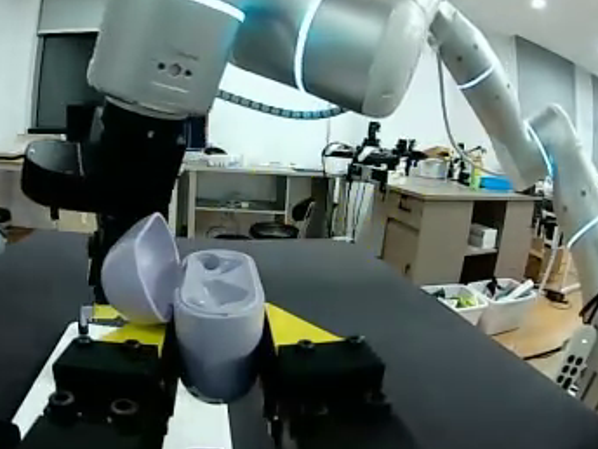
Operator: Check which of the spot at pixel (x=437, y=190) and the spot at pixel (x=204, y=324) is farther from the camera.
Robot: the spot at pixel (x=437, y=190)
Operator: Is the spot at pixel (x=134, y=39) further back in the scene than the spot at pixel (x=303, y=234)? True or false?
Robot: false
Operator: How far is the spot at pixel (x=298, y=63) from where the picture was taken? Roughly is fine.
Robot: 27 cm
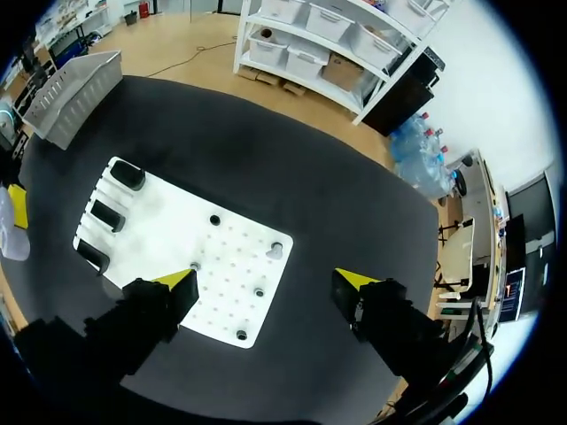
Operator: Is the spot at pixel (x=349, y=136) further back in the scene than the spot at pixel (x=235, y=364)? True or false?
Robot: true
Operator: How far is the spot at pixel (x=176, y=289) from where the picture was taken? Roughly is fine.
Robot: 8 cm
